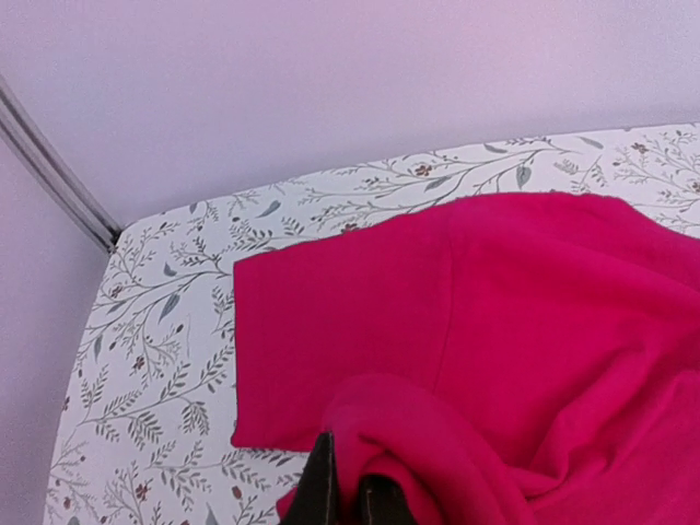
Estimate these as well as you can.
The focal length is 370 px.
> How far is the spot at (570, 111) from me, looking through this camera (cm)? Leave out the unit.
32.6
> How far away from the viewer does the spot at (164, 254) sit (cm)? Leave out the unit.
36.3
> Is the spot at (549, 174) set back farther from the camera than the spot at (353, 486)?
Yes.
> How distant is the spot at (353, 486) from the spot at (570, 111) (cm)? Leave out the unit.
40.3
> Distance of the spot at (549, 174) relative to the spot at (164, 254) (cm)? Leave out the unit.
38.9
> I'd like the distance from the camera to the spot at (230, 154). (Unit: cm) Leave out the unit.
37.2
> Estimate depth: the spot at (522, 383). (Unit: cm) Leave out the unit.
20.3
